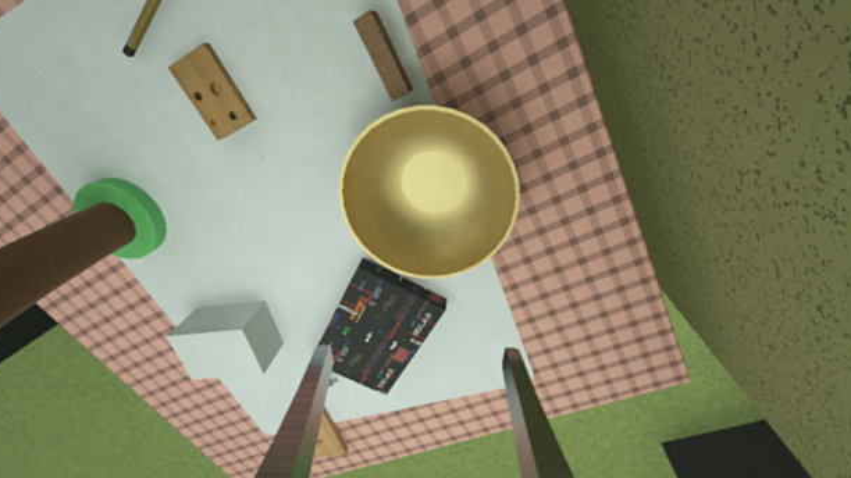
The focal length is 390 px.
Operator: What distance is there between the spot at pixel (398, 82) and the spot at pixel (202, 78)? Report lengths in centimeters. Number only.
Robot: 18.1
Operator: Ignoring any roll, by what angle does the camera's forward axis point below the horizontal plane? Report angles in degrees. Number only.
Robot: 64
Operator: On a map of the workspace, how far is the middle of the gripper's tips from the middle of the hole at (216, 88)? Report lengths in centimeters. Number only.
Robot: 22.3
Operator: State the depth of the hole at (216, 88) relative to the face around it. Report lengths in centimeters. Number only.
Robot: 0.5
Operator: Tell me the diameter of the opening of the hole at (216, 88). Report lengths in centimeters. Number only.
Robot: 1.1
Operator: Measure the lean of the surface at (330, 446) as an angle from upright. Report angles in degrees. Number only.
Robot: 89
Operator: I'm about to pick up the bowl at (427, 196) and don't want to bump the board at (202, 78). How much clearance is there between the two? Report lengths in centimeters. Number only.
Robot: 10.9
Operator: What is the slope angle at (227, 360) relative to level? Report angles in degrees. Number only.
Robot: 0
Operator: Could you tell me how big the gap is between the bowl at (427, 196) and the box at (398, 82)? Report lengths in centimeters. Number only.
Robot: 1.4
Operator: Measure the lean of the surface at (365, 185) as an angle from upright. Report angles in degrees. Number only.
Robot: 36
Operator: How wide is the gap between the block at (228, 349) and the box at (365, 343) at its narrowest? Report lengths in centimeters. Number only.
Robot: 4.1
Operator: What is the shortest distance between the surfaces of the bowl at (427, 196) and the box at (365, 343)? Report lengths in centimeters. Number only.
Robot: 4.3
